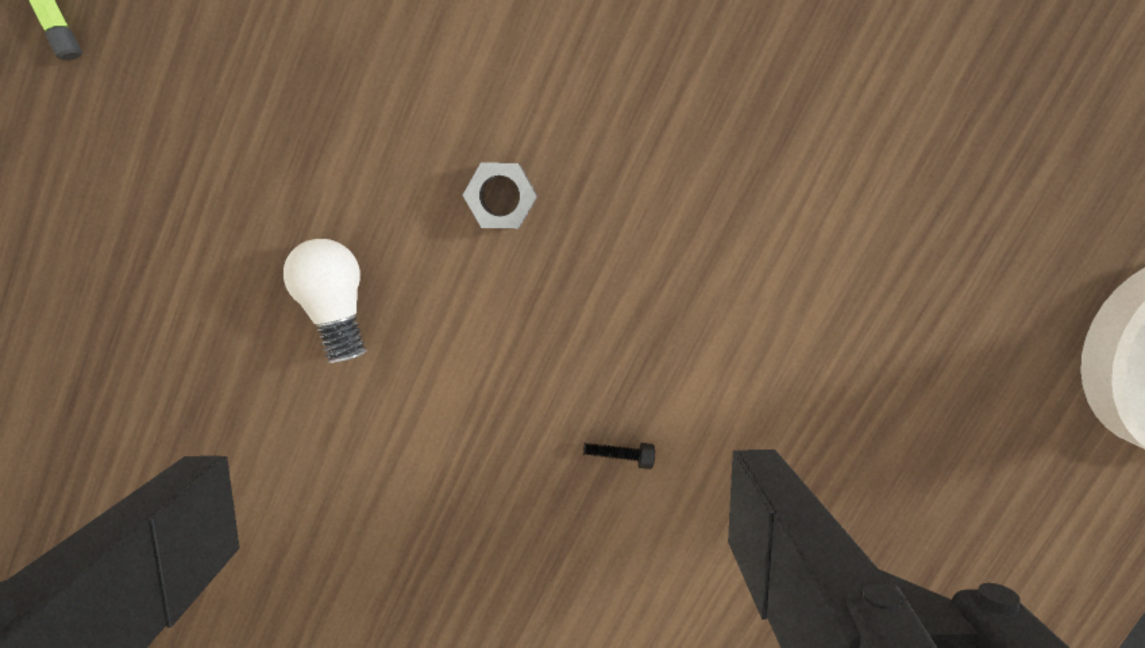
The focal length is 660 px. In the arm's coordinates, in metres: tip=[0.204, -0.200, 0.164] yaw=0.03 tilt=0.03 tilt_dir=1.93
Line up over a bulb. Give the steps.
Bulb: pixel (327, 294)
Spot straight below the gripper: (529, 338)
Gap right in the picture ≈ -0.077 m
Gap up in the picture ≈ 0.024 m
Picture right, in the arm's axes = (cos(yaw), sin(yaw)) = (cos(0.03), sin(0.03)) = (1.000, 0.030)
Picture up, in the arm's axes = (-sin(yaw), cos(yaw)) = (-0.030, 1.000)
Move = gap right × picture right + gap up × picture up = -0.077 × (1.000, 0.030) + 0.024 × (-0.030, 1.000) = (-0.078, 0.022) m
Goal = tip + move = (0.204, -0.200) + (-0.078, 0.022) = (0.126, -0.178) m
Length of the move = √((-0.078)² + 0.022²) = 0.081 m
Lined up already (within 0.02 m)? 0.081 ≥ 0.02, so no
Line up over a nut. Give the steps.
Nut: pixel (481, 205)
Spot straight below the gripper: (529, 338)
Gap right in the picture ≈ -0.017 m
Gap up in the picture ≈ 0.058 m
Picture right, in the arm's axes = (cos(yaw), sin(yaw)) = (cos(0.03), sin(0.03)) = (1.000, 0.030)
Picture up, in the arm's axes = (-sin(yaw), cos(yaw)) = (-0.030, 1.000)
Move = gap right × picture right + gap up × picture up = -0.017 × (1.000, 0.030) + 0.058 × (-0.030, 1.000) = (-0.019, 0.057) m
Goal = tip + move = (0.204, -0.200) + (-0.019, 0.057) = (0.185, -0.143) m
Length of the move = √((-0.019)² + 0.057²) = 0.060 m
Lined up already (within 0.02 m)? 0.060 ≥ 0.02, so no
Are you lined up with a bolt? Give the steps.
Bolt: pixel (623, 452)
Spot straight below the gripper: (529, 338)
Gap right in the picture ≈ 0.040 m
Gap up in the picture ≈ -0.051 m
Picture right, in the arm's axes = (cos(yaw), sin(yaw)) = (cos(0.03), sin(0.03)) = (1.000, 0.030)
Picture up, in the arm's axes = (-sin(yaw), cos(yaw)) = (-0.030, 1.000)
Move = gap right × picture right + gap up × picture up = 0.040 × (1.000, 0.030) + (-0.051) × (-0.030, 1.000) = (0.042, -0.050) m
Goal = tip + move = (0.204, -0.200) + (0.042, -0.050) = (0.246, -0.250) m
Length of the move = √(0.042² + (-0.050)²) = 0.065 m
Lined up (within 0.02 m)? 0.065 ≥ 0.02, so no
